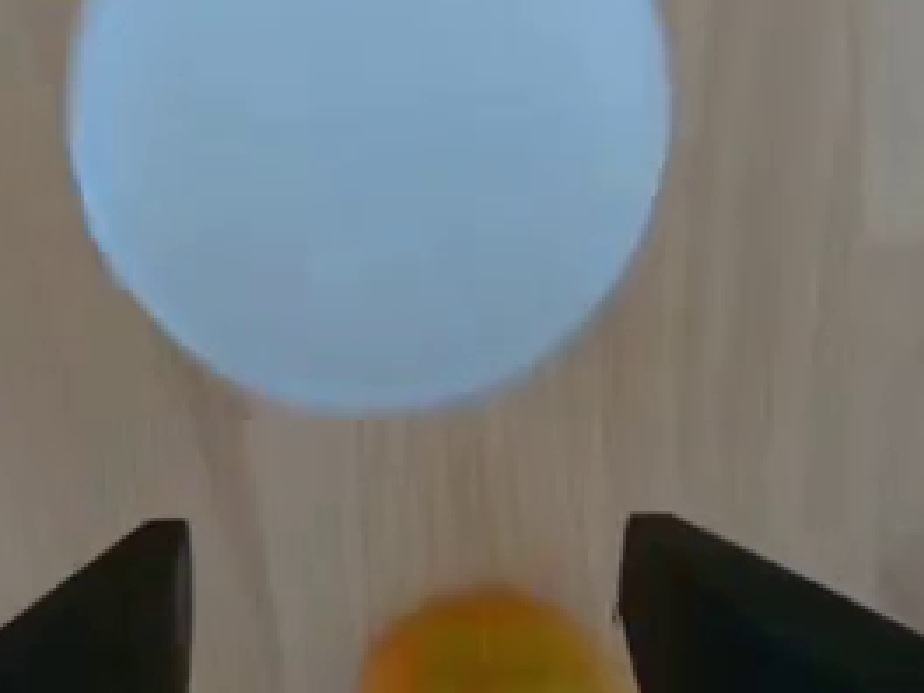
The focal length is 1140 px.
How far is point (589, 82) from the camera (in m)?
0.085
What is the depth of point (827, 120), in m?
0.192
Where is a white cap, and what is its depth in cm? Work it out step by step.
Pixel: (365, 92)
Edge pixels: (71, 105), (666, 105)
Size in the image = 666 − 71 = 595 px
Physical size ≈ 4.5 cm
Distance = focal length × physical size / size in the image = 1140 × 4.5 / 595 = 8.6 cm
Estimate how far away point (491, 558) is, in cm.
21.1
